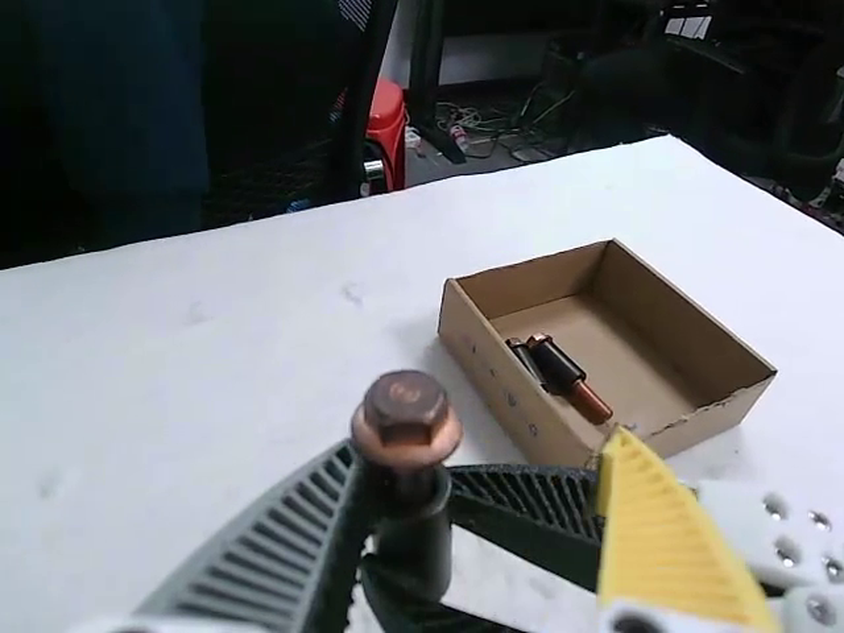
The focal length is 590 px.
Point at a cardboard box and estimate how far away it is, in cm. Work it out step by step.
Position in the image: (678, 379)
Endpoints: (477, 387), (723, 327)
Size in pixels = sqrt((723 - 477)^2 + (387 - 327)^2) = 253 px
True size ≈ 16.2 cm
Depth = focal length * true size / size in pixels = 590 * 16.2 / 253 = 37.8 cm
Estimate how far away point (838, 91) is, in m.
1.360
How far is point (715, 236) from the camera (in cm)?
56.1
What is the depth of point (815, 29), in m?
1.275
